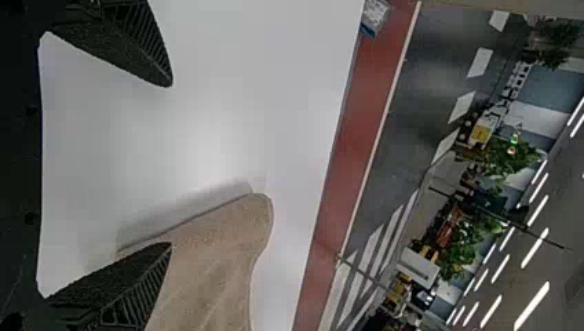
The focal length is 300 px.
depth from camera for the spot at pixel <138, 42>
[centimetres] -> 13.8
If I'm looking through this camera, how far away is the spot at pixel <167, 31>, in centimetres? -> 21.4
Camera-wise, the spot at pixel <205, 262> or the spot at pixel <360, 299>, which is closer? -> spot at pixel <205, 262>
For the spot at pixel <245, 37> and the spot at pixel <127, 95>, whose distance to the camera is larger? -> spot at pixel <245, 37>
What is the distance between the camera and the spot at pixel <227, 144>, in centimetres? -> 30.7
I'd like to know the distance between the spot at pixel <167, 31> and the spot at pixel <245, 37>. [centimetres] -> 7.6
